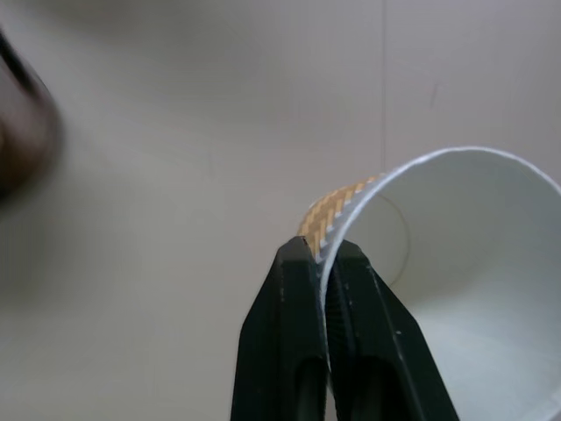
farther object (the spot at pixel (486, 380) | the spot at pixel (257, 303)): The spot at pixel (486, 380)
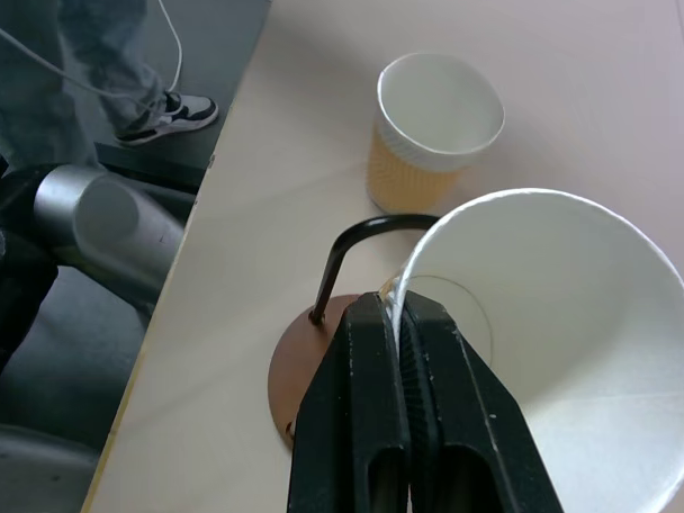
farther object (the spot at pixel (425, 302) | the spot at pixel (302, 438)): The spot at pixel (425, 302)
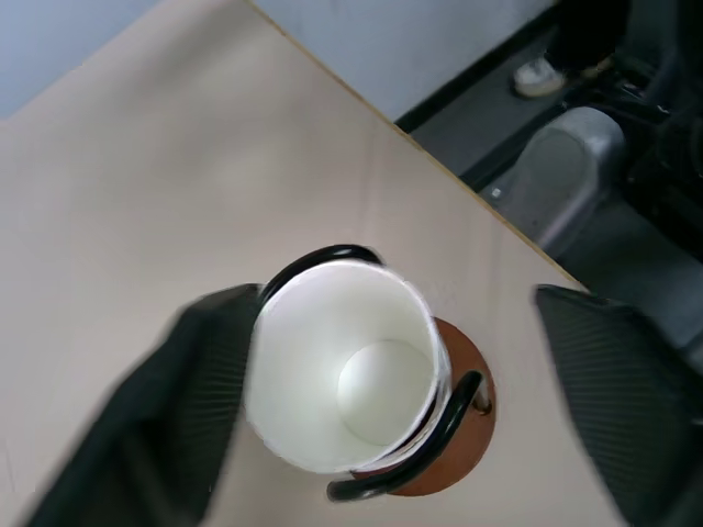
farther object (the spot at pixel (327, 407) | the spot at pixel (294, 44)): The spot at pixel (294, 44)
